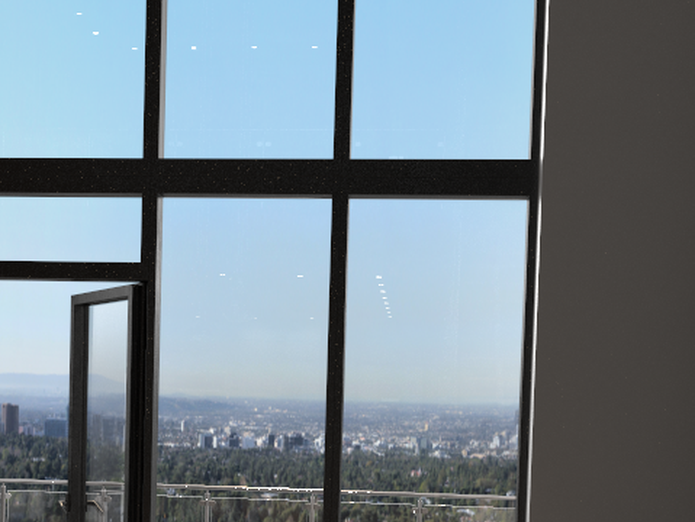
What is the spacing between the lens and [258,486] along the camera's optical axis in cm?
572

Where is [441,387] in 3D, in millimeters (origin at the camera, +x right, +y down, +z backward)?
(423, 570, -5722)

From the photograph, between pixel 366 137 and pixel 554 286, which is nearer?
pixel 554 286

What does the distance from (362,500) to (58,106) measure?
229cm

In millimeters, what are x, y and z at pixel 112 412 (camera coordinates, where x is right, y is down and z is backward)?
(-1136, 725, -6063)

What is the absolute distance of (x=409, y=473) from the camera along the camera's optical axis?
5687mm

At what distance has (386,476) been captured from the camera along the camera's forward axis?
18.7ft

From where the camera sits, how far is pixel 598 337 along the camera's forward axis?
544 centimetres

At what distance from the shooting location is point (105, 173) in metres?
5.81

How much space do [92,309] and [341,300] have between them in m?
1.44

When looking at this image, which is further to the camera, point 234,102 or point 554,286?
point 234,102

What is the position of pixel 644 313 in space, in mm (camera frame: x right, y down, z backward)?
(1241, 231, -5446)

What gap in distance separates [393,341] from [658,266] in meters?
1.17

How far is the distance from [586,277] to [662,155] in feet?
1.91

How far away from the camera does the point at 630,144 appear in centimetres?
553

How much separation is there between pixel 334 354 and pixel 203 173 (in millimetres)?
1000

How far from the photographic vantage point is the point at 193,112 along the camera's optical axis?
593 centimetres

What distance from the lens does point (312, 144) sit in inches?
231

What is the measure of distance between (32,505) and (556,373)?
20.5 ft

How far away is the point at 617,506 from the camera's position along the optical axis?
536cm
